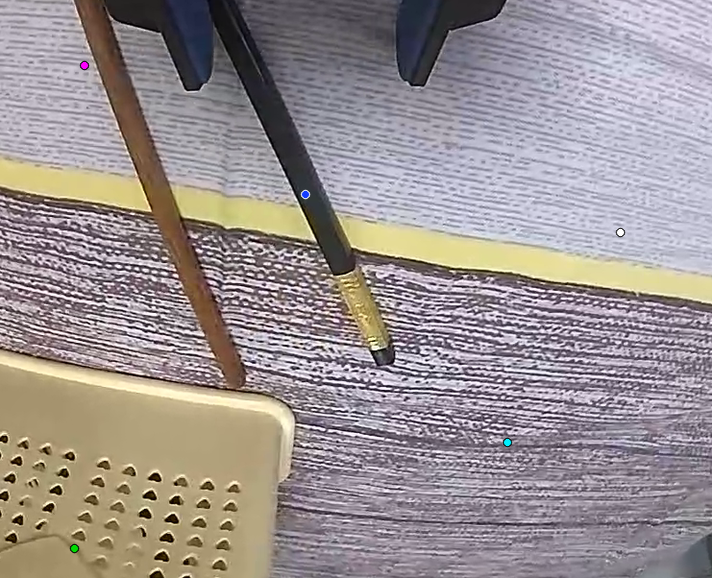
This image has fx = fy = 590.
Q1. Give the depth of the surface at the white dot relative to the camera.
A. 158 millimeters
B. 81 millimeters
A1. A

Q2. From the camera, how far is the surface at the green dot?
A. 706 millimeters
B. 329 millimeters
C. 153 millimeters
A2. C

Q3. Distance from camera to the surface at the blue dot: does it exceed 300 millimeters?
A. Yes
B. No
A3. B

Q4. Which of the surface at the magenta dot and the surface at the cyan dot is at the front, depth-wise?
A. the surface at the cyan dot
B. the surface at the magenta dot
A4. B

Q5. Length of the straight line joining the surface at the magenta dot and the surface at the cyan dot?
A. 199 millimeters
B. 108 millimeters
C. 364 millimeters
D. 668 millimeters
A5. A

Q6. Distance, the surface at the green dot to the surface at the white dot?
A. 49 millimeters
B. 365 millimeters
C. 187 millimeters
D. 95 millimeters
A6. C

